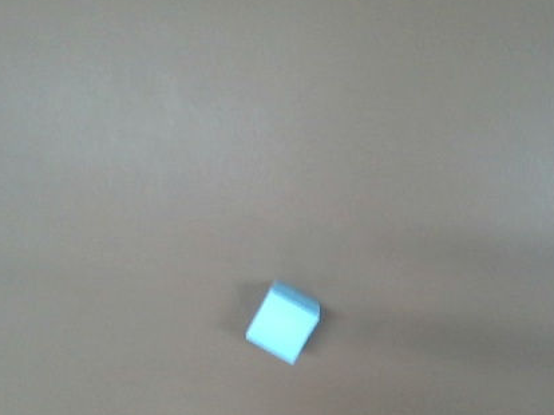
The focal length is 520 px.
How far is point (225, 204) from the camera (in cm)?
59.9
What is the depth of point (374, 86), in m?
0.565
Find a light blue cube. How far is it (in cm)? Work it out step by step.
Location: (287, 319)
Endpoints: (268, 352), (300, 293)
Size in the image = sqrt((300 - 268)**2 + (352 - 293)**2) = 67 px
True size ~ 7.5 cm
Distance from the camera = focal length * true size / size in the image = 520 * 7.5 / 67 = 58.2 cm
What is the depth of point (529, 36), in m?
0.547
